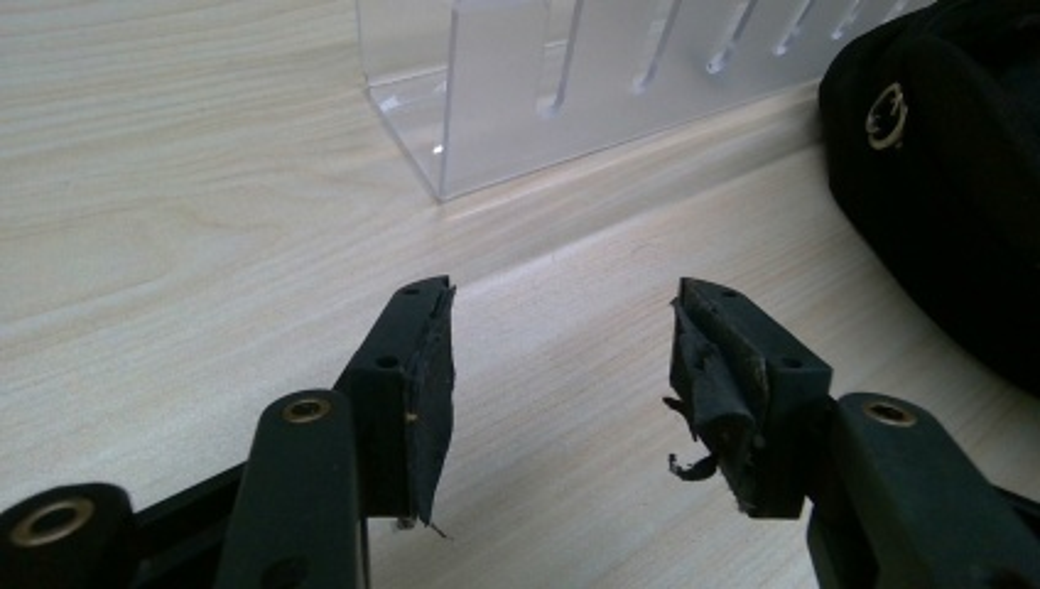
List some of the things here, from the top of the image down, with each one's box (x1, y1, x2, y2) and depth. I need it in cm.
- black fabric bag: [819, 0, 1040, 395], 18.2 cm
- clear acrylic rack: [358, 0, 930, 199], 15.5 cm

